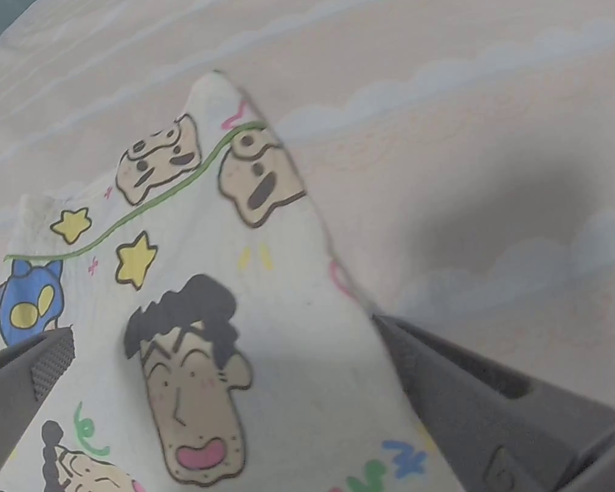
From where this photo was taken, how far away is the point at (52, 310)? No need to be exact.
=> 0.11 m or so.
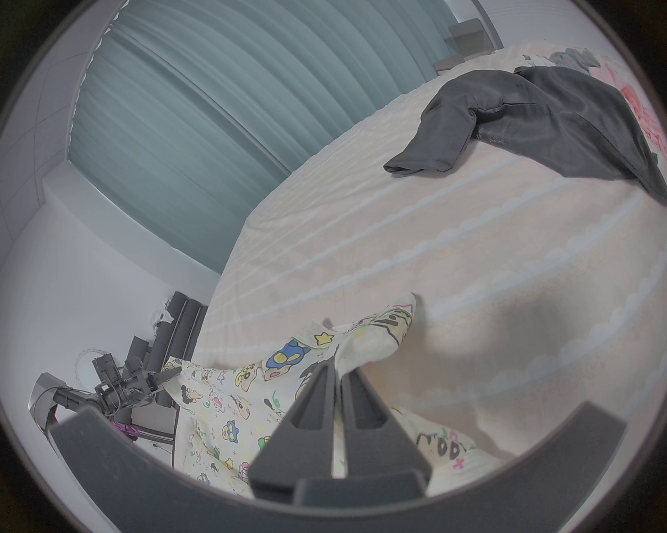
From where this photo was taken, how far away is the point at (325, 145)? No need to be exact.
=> 1.13 m or so.
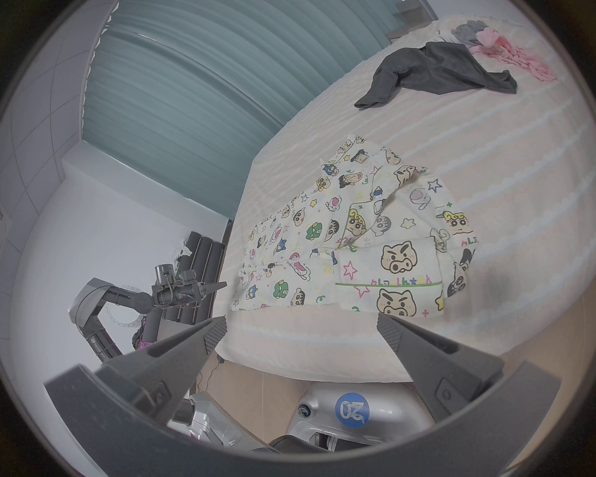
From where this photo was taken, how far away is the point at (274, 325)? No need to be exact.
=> 0.34 m or so.
